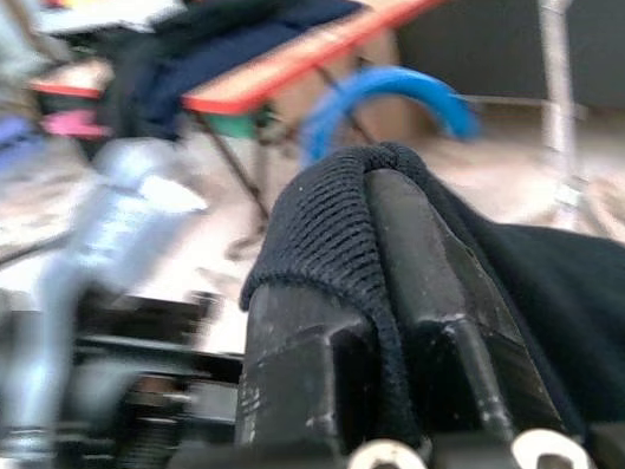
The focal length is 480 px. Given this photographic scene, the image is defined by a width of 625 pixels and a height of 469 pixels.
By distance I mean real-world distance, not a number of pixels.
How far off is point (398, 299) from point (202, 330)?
105 mm

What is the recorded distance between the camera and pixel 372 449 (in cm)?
5.8

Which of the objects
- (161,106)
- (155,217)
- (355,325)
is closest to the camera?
(355,325)

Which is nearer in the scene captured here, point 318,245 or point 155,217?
point 318,245

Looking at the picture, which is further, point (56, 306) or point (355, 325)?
point (56, 306)

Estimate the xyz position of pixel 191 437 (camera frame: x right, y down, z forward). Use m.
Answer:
(-0.036, 0.060, 0.145)

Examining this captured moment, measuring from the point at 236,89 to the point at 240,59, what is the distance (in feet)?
0.344

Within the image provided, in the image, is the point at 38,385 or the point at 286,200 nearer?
the point at 286,200

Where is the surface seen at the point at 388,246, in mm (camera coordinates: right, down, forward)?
(11, 2, 67)

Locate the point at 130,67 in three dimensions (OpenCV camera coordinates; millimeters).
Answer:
(-309, -284, 802)

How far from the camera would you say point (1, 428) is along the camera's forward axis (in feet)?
0.489

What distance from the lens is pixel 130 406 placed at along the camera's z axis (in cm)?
14.3

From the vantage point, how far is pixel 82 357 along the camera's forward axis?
14.4 centimetres

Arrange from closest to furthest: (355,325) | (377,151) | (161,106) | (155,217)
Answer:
(355,325) < (377,151) < (155,217) < (161,106)

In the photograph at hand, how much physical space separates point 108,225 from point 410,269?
0.107m

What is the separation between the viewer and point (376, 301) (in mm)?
62

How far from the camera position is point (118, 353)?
0.481 ft

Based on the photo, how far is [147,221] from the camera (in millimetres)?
138

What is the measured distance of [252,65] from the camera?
746mm

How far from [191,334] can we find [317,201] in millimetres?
95

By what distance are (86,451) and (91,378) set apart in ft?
0.065

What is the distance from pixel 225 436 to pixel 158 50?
0.783m

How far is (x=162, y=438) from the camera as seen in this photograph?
0.144m
